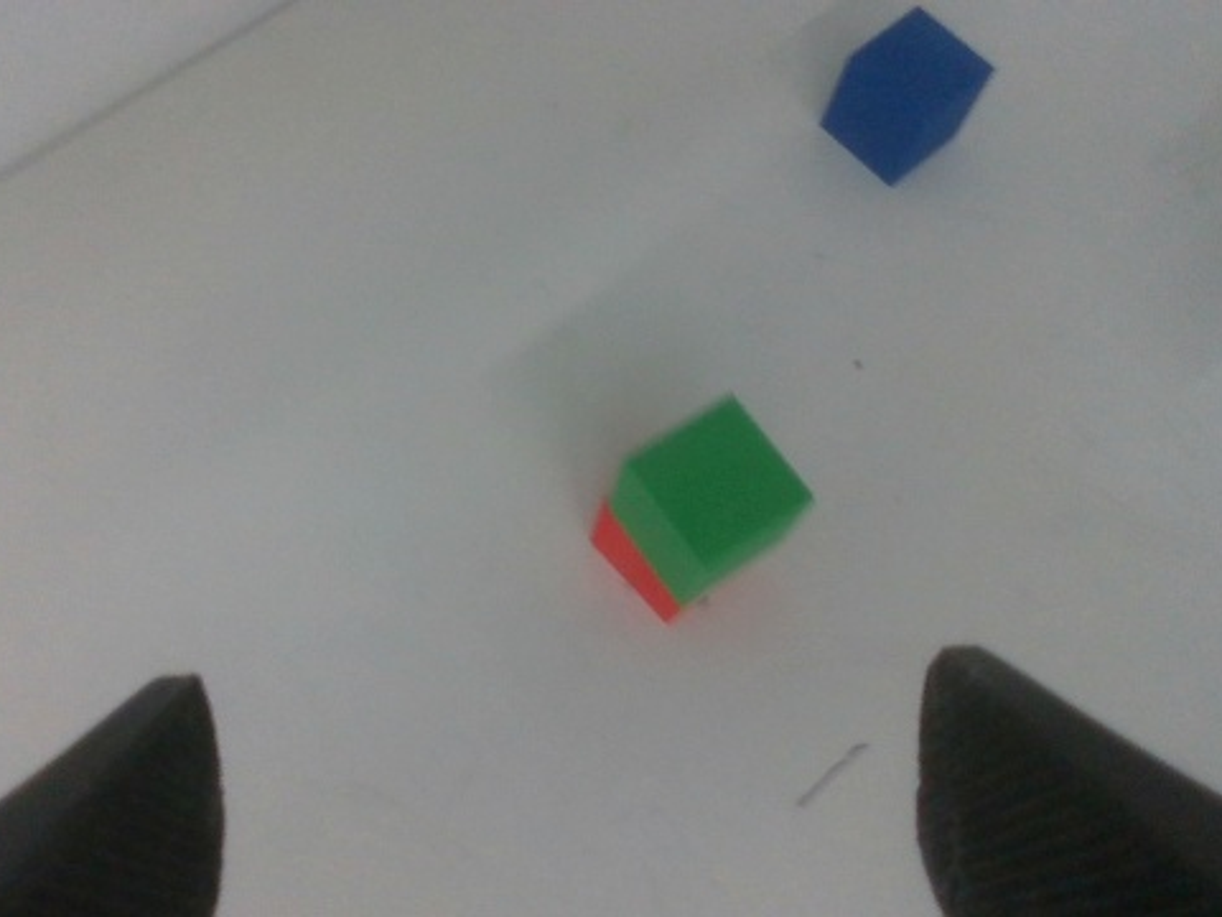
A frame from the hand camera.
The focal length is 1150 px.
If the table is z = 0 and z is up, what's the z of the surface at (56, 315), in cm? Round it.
0 centimeters
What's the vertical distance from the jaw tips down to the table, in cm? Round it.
35 centimeters
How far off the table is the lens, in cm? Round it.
47 centimeters
